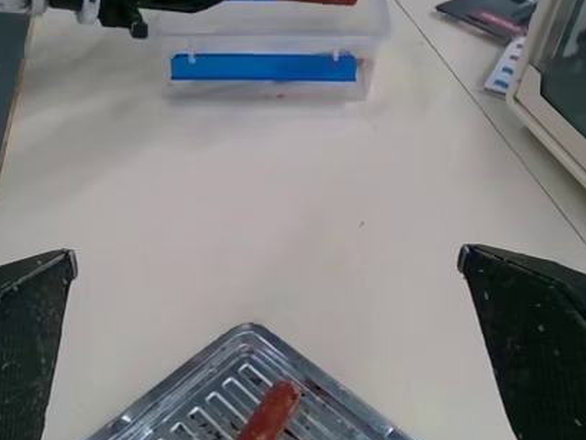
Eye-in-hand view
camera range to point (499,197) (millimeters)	423
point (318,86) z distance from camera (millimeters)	468
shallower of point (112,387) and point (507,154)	point (112,387)
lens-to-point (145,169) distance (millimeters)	415
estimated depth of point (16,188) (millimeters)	390
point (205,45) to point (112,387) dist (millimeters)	267
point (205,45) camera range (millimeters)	434
